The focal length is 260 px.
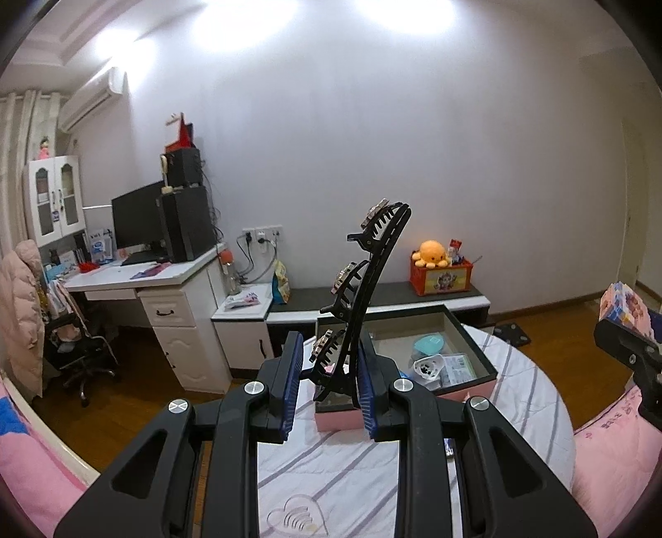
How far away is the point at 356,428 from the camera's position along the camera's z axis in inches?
12.38

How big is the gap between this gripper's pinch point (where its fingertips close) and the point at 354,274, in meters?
0.043

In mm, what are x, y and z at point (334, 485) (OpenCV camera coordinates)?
(11, 258, 230)

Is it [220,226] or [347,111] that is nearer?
[347,111]

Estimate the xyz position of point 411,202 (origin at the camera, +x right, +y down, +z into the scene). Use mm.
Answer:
(486, -395, 1339)

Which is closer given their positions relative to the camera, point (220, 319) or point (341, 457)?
point (341, 457)

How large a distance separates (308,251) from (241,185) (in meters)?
0.545

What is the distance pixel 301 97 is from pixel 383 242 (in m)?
1.417

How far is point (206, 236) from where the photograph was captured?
129.6 centimetres

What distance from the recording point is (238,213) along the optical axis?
1.400m

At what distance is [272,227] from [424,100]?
1.152 metres

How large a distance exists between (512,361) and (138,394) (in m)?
1.842

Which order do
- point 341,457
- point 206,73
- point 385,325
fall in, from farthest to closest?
point 206,73 > point 385,325 > point 341,457

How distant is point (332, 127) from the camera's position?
3.969 ft

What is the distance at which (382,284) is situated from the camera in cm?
149.2

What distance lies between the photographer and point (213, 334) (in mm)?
1216

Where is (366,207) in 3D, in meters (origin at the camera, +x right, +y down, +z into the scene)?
(0.228, -0.355, 1.363)

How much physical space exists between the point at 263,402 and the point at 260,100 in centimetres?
151.6

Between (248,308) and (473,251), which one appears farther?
(473,251)

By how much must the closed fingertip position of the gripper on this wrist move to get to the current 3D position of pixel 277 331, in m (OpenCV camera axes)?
(-0.237, 0.258, 1.104)

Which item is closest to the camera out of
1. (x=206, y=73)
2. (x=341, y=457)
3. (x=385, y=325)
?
(x=341, y=457)

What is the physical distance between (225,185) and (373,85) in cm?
101.7

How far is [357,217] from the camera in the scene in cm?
138.5

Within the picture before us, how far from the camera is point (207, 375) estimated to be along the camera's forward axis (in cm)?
117.8

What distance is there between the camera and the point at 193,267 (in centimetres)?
108.5

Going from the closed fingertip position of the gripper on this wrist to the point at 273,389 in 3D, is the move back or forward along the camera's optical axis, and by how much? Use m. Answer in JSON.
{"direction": "back", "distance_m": 0.055}

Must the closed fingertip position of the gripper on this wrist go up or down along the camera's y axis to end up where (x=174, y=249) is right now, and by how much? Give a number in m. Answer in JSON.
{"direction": "up", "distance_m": 0.150}
